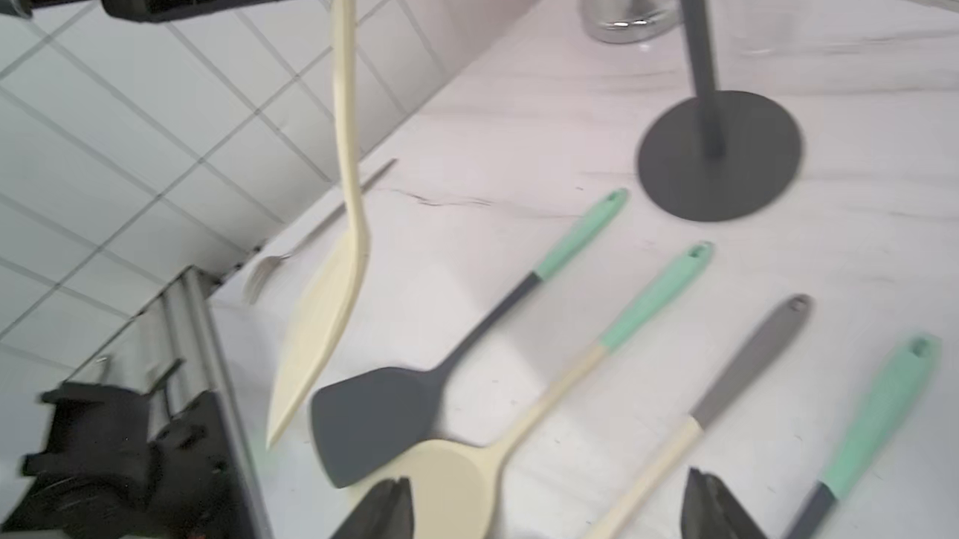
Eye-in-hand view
Q: Lateral offset, tool tip to the lettered mint handle at pixel 683,268? A rough figure will do. Don't use digits.
A: Right one hundred nine millimetres.
Q: With respect to the gripper, is the grey shaft at pixel 777,330 located on the left or on the right?
A: Right.
Q: How far forward along the gripper's pointing direction does the grey shaft at pixel 777,330 sit relative to the gripper's fingertips? A rough figure will do. Don't use digits.
A: Two hundred seventeen millimetres.
Q: Forward distance along the gripper's axis, fingertips to the lettered mint handle at pixel 683,268? A rough figure will do. Don't use digits.
A: Two hundred seventy-six millimetres.
